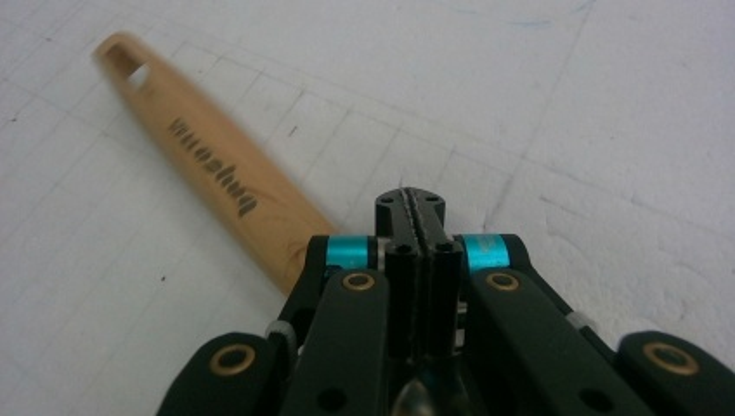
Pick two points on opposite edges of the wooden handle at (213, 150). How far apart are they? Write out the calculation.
Physical size: about 2.4 cm
Edge pixels: (185, 176), (238, 128)
Size in the image = sqrt((238 - 185)^2 + (176 - 128)^2) = 72 px
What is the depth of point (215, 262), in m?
0.116
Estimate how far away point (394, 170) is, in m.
0.122
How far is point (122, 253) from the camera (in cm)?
11.9
